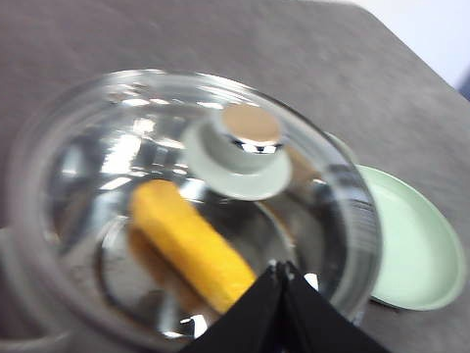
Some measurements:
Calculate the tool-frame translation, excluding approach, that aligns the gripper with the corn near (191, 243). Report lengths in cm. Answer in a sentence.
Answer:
In the end effector's frame, pointing the fingers straight at the corn near (191, 243) calls for a shift of 6 cm left and 7 cm down.
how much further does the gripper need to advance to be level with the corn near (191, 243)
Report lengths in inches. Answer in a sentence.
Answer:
The axial distance from the jaws to the corn near (191, 243) is 6 in.
